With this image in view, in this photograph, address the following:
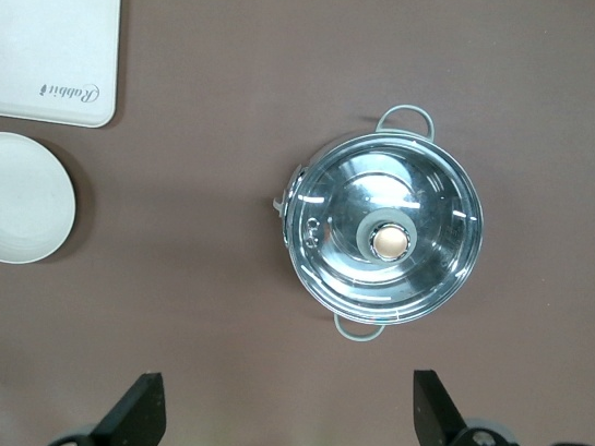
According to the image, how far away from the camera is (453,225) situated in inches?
21.35

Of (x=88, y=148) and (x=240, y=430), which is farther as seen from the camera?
(x=240, y=430)

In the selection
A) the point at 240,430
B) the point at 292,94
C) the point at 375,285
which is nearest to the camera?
the point at 375,285

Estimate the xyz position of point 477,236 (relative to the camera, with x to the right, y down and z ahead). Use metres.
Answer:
(0.223, 0.016, 0.512)

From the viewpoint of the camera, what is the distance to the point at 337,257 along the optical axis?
594 mm

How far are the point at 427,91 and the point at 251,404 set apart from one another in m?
0.573

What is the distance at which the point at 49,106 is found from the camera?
64.3 centimetres

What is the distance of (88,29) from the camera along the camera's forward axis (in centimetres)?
62.0

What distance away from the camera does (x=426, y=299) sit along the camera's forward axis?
53.2 cm

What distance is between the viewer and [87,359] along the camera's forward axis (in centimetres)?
71.3

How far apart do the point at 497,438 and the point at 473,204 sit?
0.445 m

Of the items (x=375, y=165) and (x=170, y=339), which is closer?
(x=375, y=165)

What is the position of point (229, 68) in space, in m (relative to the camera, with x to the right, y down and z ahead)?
(-0.098, -0.226, 0.619)

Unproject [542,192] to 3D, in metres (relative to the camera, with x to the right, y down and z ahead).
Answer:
(0.372, -0.046, 0.622)

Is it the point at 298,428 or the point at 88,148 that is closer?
the point at 88,148

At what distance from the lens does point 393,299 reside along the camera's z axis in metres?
0.551

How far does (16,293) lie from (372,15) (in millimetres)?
703

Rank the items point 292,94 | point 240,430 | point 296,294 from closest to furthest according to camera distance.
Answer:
1. point 292,94
2. point 296,294
3. point 240,430

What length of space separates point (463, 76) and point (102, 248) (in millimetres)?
609

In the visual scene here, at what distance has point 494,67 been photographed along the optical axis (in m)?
0.596

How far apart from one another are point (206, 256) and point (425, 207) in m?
0.340

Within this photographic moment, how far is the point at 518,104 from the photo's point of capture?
0.602 meters

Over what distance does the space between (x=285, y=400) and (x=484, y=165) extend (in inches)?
19.50
